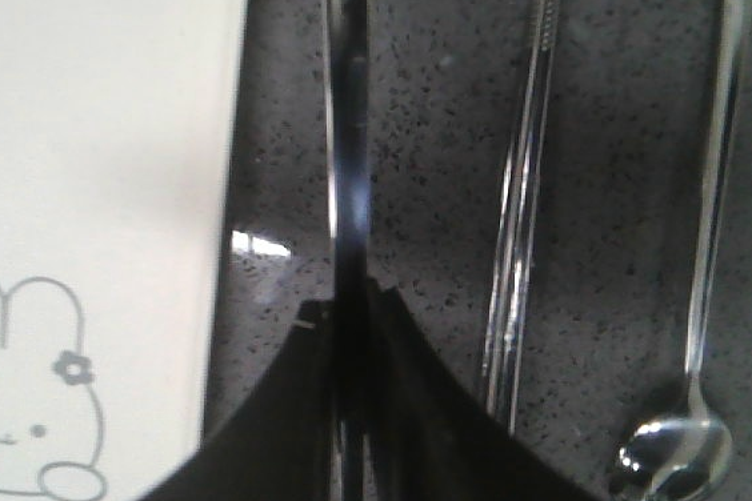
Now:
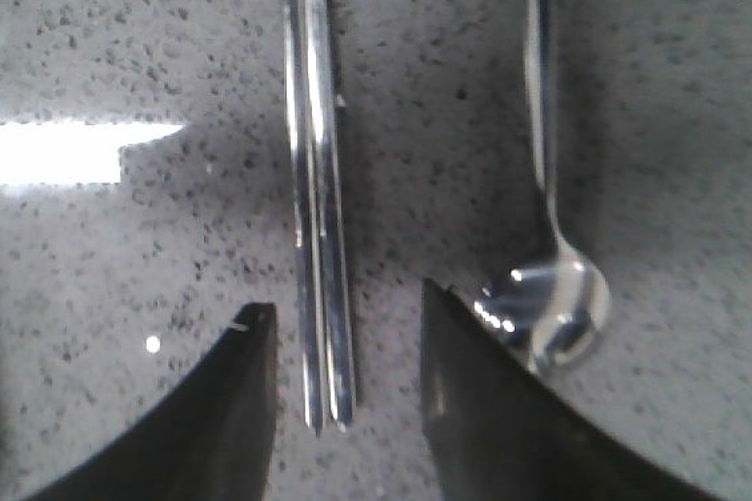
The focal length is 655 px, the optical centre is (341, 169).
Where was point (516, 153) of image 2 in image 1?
[667, 325]
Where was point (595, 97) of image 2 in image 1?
[737, 288]
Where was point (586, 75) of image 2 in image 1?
[732, 270]
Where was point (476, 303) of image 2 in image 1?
[618, 445]
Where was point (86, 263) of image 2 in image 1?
hidden
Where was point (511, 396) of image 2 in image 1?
on the gripper
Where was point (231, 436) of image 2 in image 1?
on the gripper
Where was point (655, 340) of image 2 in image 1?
out of view
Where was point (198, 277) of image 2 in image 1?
hidden
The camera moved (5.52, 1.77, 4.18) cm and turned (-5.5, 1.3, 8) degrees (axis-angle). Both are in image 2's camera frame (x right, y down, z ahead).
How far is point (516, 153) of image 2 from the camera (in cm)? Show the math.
Same point in image 1: (667, 325)
Lens distortion: small
With the camera's turn undone = (667, 325) rotated by (5.5, -1.3, -8) degrees = (658, 214)
Disparity in x = 658 - 516 = 142 px
Pixels from centre = 658 - 341 = 317 px
Depth = (focal length * move right - pixels from centre * move ahead) / disparity = (655 * 5.52 - 317 * 4.18) / 142 = (3615.6 - 1325.06) / 142 = 2290.54 / 142 = 16.1 cm
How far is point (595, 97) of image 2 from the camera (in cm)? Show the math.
Same point in image 1: (737, 288)
Lens distortion: small
With the camera's turn undone = (737, 288) rotated by (5.5, -1.3, -8) degrees = (722, 169)
Disparity in x = 722 - 595 = 127 px
Pixels from centre = 722 - 341 = 381 px
Depth = (focal length * move right - pixels from centre * move ahead) / disparity = (655 * 5.52 - 381 * 4.18) / 127 = (3615.6 - 1592.58) / 127 = 2023.02 / 127 = 15.9 cm
